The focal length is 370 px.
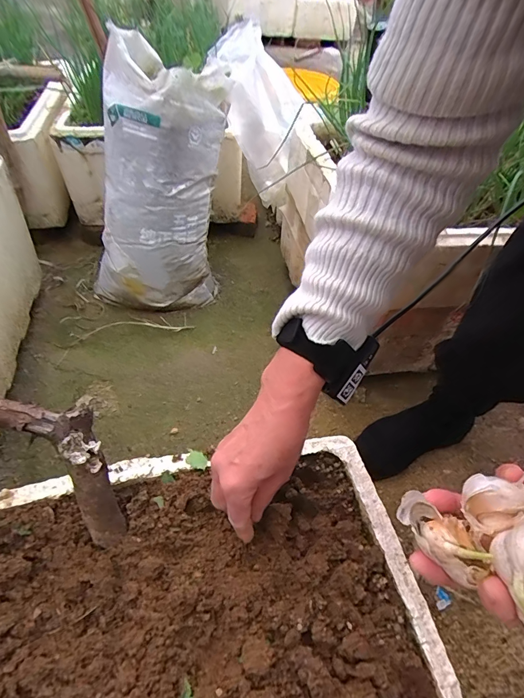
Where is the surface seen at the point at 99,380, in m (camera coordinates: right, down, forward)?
(-0.320, 0.061, 0.735)

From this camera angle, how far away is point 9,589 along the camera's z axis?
1.034 ft

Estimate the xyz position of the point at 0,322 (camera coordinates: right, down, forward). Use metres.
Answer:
(-0.430, -0.044, 0.614)

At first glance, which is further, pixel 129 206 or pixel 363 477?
pixel 129 206

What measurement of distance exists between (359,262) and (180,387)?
1.739ft

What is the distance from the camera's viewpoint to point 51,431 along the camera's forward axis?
312 millimetres

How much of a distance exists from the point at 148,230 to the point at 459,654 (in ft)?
2.67

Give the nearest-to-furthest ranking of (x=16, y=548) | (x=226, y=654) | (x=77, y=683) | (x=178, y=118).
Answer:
(x=77, y=683)
(x=226, y=654)
(x=16, y=548)
(x=178, y=118)

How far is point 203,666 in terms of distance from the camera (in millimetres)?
301

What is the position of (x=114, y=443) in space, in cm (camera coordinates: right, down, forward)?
(-25.4, 16.3, 64.4)

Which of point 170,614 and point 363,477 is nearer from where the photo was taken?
point 170,614

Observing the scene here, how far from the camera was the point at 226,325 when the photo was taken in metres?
0.85

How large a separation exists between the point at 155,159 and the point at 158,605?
2.121 feet

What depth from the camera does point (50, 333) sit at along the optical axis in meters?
0.80

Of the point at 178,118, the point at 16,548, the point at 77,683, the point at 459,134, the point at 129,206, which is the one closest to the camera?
the point at 459,134

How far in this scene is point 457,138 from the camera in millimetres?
243

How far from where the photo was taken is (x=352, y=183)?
28.3 centimetres

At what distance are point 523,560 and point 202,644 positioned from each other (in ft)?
0.86

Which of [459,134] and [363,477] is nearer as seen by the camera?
[459,134]

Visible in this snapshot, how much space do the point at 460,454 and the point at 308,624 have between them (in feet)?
1.59

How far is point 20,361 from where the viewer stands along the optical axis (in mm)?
736

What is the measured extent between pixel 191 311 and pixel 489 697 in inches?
31.26

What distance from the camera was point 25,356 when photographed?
75.0 centimetres
